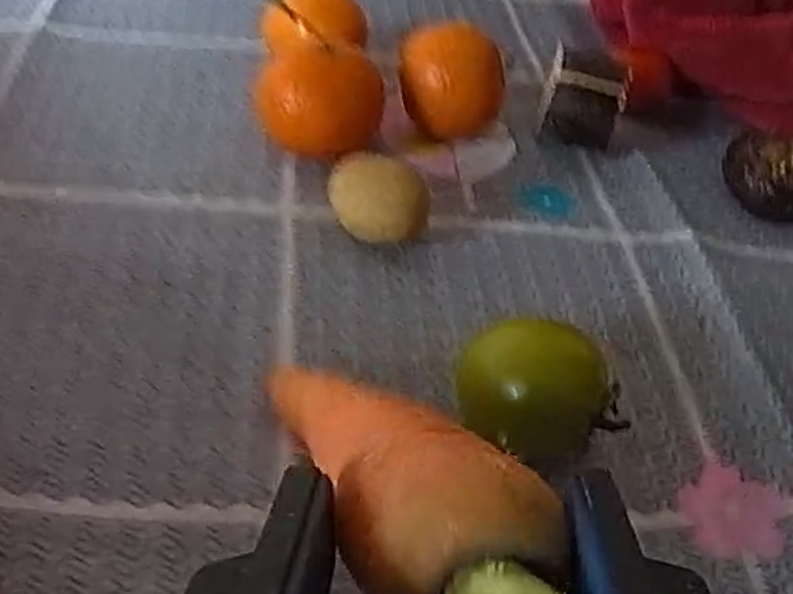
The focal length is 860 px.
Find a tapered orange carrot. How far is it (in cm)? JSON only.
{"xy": [438, 494], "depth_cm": 10.3}
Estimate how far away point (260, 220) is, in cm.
24.3
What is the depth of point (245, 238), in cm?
23.6
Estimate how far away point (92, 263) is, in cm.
21.5
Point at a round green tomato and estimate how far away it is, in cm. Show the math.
Pixel: (532, 386)
Edge pixels: (459, 401), (610, 377)
Size in pixels = √((610 - 459)² + (401 - 377)²) = 153 px
Real size ≈ 3.4 cm
Depth = focal length × real size / size in pixels = 860 × 3.4 / 153 = 19.1 cm
